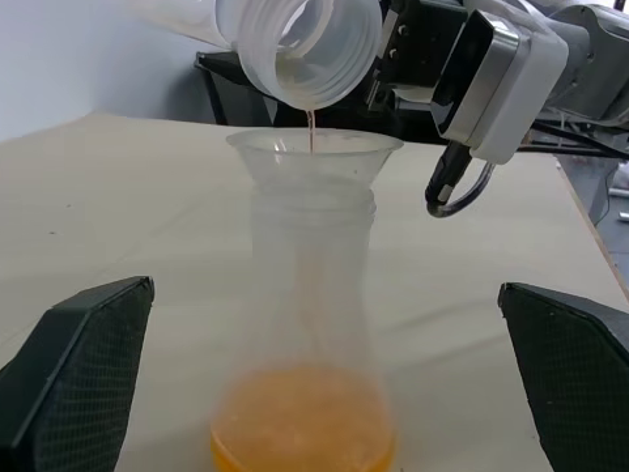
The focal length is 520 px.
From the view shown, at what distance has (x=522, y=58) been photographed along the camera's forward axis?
0.175m

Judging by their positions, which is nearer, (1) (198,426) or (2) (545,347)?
(2) (545,347)

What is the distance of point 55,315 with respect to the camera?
2.84 inches

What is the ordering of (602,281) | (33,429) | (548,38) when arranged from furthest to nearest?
1. (602,281)
2. (548,38)
3. (33,429)

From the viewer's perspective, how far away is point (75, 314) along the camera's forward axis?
72 mm

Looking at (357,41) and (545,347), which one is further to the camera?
(357,41)

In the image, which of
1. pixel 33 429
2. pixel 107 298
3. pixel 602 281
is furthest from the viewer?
pixel 602 281

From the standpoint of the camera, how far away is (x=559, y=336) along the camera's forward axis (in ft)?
0.267

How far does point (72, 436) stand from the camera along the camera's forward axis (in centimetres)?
6.2

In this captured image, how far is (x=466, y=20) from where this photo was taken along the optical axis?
195 millimetres

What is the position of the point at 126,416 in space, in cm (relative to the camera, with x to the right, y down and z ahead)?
(-3.1, 2.9, 8.1)

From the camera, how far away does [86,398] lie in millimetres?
66

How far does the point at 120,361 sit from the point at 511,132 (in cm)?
15.8

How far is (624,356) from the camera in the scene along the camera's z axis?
0.222 feet

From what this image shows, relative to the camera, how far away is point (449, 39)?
0.646ft

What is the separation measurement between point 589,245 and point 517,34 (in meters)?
0.336

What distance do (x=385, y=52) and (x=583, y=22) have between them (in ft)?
0.402

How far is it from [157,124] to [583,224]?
0.596 m

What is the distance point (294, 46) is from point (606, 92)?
172mm

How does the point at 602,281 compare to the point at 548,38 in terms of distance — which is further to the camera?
the point at 602,281

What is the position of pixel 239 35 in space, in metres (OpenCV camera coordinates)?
(-0.027, -0.072, 0.189)

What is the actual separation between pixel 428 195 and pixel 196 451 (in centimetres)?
15.3

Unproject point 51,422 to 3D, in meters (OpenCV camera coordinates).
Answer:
(-0.031, 0.022, 0.058)
